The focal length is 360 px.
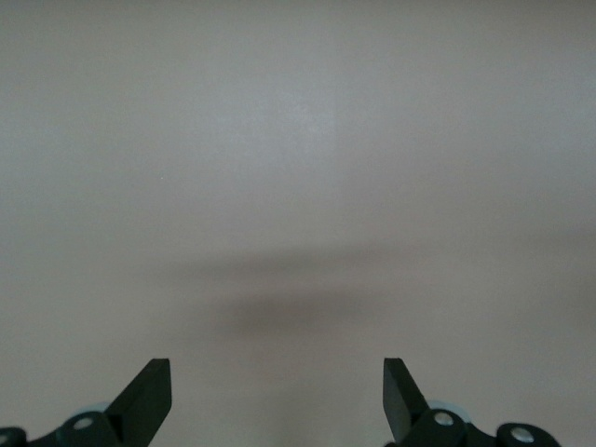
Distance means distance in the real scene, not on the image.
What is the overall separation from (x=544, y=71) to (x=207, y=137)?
20.66 inches

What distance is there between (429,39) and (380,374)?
54.0 centimetres

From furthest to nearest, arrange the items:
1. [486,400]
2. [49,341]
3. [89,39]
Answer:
1. [486,400]
2. [49,341]
3. [89,39]

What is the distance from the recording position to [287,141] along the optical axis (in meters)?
0.55

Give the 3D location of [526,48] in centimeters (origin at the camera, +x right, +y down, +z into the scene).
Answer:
(34.2, -27.1, 54.2)

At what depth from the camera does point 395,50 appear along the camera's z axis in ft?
1.76

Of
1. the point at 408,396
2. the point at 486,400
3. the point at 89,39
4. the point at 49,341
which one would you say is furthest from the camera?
the point at 486,400

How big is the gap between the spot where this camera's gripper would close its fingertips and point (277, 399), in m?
0.50

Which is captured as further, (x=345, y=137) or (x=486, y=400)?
(x=486, y=400)

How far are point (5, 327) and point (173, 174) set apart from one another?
1.214 feet

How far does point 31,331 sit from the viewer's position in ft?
1.90

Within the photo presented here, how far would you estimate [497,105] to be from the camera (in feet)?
1.81

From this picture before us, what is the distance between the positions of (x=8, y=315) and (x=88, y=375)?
15.8 cm

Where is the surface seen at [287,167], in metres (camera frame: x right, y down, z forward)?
(-0.021, -0.093, 0.556)

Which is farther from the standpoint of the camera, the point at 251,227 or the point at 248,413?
the point at 248,413

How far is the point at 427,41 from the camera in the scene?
0.54m

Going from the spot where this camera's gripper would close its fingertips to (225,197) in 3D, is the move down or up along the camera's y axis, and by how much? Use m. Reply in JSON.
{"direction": "up", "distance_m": 0.108}

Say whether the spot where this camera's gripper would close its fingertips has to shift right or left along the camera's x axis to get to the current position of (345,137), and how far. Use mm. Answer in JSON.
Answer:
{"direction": "right", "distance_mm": 79}

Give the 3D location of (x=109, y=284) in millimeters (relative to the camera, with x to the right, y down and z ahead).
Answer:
(-305, 91, 572)

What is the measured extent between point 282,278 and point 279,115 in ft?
0.84

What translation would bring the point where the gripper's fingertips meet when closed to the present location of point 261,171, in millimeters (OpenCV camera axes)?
(-51, -148, 391)

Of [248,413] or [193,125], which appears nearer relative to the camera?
[193,125]

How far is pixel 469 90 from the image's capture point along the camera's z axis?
548 millimetres

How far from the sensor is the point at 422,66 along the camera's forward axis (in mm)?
540

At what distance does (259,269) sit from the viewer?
577 millimetres

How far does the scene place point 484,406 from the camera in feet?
2.05

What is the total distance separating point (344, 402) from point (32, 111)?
67.4cm
